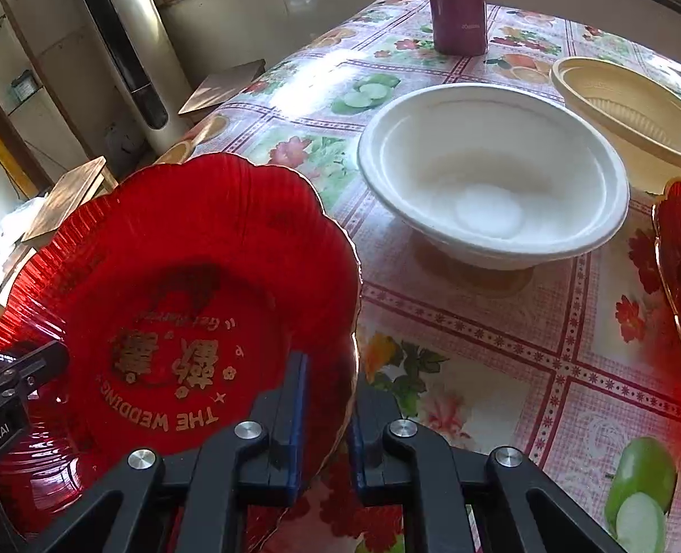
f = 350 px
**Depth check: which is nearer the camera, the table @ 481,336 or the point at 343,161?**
The table @ 481,336.

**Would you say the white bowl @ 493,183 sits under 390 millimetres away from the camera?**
Yes.

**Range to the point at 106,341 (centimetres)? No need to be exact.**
~16 centimetres.

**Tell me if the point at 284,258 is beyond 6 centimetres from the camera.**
Yes.

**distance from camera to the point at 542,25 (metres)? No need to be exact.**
~0.35 metres.

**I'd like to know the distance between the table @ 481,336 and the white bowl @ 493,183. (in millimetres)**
~95 millimetres.

